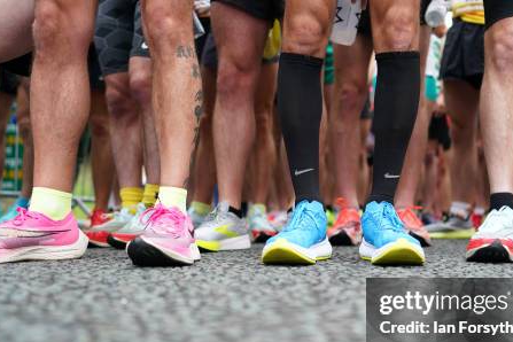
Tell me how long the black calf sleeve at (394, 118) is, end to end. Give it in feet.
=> 1.2
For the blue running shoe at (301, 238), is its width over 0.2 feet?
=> yes
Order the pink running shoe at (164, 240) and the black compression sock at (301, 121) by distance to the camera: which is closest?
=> pink running shoe
